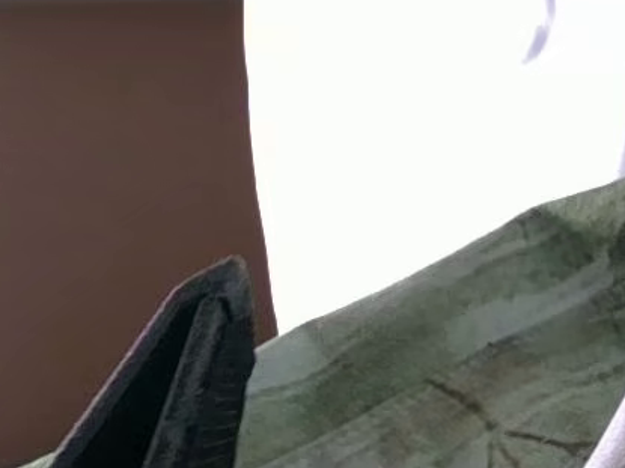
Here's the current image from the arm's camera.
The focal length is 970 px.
Q: Give me the range from the camera to the spot at [131, 283].
A: Approx. 4.6 feet.
Q: Can you tell how far the spot at [185, 88] is from the camera?
A: Approx. 4.6 feet.
Q: Please tell me the depth of the spot at [357, 357] as seen from the camera.
A: Approx. 0.6 feet.
Q: In terms of distance to the camera, which is greater: the spot at [292, 267] or the spot at [80, 200]?
A: The spot at [80, 200].
Q: What's the camera depth reading for the spot at [442, 197]?
A: Approx. 1.7 feet.
Q: How far away from the viewer does the spot at [62, 212] sit?
A: Approx. 4.4 feet.
Q: How far do you reckon the spot at [62, 212] is from the spot at [357, 357]?
A: Approx. 4.0 feet.
